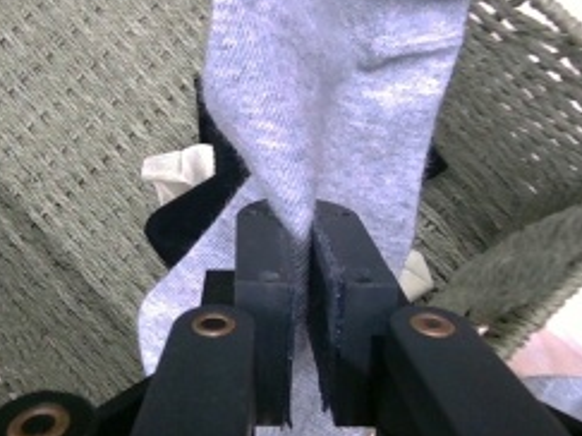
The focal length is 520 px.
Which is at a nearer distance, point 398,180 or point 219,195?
point 398,180

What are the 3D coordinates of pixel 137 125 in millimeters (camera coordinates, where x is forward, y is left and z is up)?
(302, 91, 55)

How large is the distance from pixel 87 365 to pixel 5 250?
0.270 ft

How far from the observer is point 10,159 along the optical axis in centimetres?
29.6

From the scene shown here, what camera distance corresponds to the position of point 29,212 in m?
0.293

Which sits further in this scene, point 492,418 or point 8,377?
point 8,377

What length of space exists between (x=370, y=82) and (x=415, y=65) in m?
0.013

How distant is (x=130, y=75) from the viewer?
1.001 feet

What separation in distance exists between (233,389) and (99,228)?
25.7 cm

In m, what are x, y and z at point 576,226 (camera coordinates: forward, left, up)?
(0.214, -0.111, -0.003)

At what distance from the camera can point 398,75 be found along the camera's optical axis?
0.144 meters

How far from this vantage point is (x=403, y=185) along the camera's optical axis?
0.148m

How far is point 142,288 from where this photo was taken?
0.291 m

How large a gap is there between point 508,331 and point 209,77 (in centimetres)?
14.0

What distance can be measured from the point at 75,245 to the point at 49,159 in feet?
0.179

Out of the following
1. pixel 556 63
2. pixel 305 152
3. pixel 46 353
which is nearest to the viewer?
pixel 305 152

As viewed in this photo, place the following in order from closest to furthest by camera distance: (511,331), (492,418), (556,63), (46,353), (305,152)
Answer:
(492,418), (305,152), (511,331), (556,63), (46,353)

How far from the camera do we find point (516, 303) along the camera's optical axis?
19.6 centimetres

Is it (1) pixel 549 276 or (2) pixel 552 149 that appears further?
(2) pixel 552 149

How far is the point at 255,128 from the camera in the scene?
9.5cm

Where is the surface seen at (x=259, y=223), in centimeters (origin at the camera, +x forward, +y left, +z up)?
(10.3, 0.6, -0.1)

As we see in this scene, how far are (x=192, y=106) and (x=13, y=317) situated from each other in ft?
0.514

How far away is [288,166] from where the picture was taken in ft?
0.330
